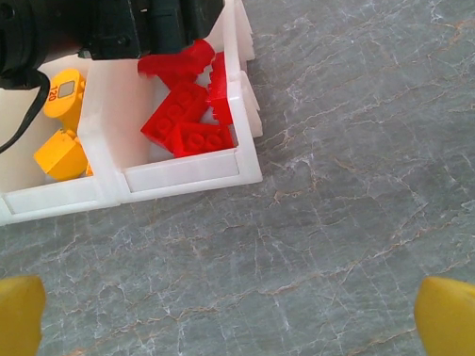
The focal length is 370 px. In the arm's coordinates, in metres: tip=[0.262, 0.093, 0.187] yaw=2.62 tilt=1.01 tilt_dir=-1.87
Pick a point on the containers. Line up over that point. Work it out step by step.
Containers: at (188, 172)
Going straight down, the gripper lands at: (322, 337)
Offset right in the image ≈ -0.080 m
Offset up in the image ≈ 0.112 m
Image right, in the arm's axes = (cos(yaw), sin(yaw)) = (cos(2.62), sin(2.62)) = (-0.867, 0.498)
Image up, in the arm's axes = (-sin(yaw), cos(yaw)) = (-0.498, -0.867)
Move = offset right × image right + offset up × image up = -0.080 × (-0.867, 0.498) + 0.112 × (-0.498, -0.867) = (0.014, -0.137) m
New position = tip + move = (0.262, 0.093) + (0.014, -0.137) = (0.276, -0.044) m
Length of the move = √(0.014² + (-0.137)²) = 0.138 m
Lined up already (within 0.02 m)? 0.138 ≥ 0.02, so no
